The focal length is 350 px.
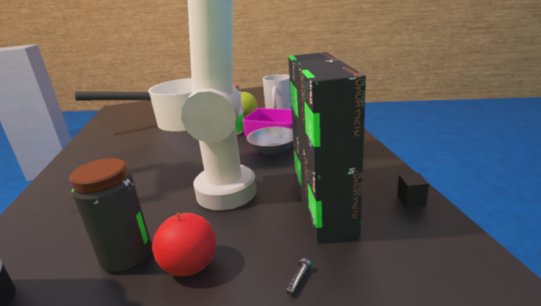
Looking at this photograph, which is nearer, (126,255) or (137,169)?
(126,255)

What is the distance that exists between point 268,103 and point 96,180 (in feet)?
1.914

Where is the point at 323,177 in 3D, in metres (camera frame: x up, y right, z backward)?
(-0.029, 0.063, -0.414)

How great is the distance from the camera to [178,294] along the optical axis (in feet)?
1.297

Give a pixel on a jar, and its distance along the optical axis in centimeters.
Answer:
[111, 213], 39.8 centimeters

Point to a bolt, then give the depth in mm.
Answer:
(299, 274), 393 mm

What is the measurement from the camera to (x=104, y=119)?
1034 mm

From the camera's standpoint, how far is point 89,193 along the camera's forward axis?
1.271ft

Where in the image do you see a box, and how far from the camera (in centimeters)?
(328, 142), 39.6 centimeters

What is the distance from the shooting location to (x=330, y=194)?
16.73 inches

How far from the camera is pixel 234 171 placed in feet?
1.786

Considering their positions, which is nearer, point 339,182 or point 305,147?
point 339,182

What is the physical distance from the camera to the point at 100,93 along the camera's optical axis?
2.771 feet

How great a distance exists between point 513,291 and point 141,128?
0.846 metres

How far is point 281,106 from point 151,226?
0.493m

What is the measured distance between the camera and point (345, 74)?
14.93 inches

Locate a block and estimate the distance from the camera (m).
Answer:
(412, 190), 0.497 m

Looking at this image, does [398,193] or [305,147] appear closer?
[305,147]

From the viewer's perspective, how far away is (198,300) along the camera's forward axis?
0.385 m

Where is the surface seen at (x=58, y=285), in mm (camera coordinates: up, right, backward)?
(-162, -259, -425)

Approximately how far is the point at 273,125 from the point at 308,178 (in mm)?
327
